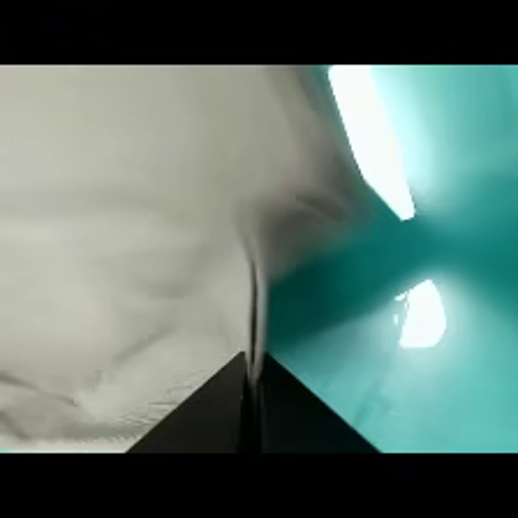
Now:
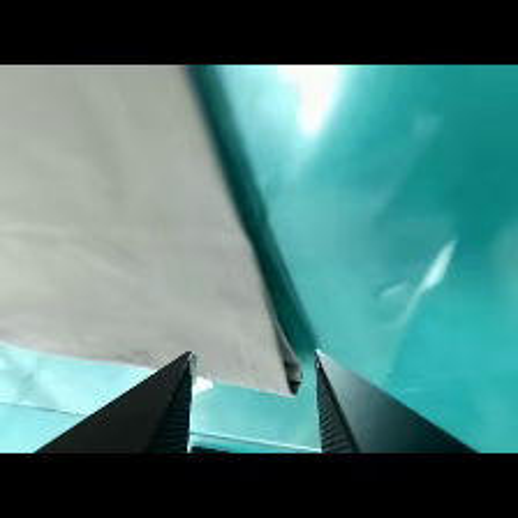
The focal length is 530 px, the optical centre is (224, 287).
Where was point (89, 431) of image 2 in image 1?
on the gripper
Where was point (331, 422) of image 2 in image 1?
on the gripper
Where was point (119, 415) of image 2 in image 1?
on the gripper
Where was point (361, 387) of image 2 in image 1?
on the gripper
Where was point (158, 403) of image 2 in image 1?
on the gripper
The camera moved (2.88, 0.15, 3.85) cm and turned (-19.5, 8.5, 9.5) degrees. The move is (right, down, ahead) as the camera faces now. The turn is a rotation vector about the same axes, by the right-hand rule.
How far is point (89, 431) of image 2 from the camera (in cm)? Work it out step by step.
Same point in image 1: it moves with the camera, so can't triangulate
Estimated depth ≈ 11.2 cm
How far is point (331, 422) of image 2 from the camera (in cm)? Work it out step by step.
Same point in image 1: it moves with the camera, so can't triangulate
Estimated depth ≈ 15.7 cm
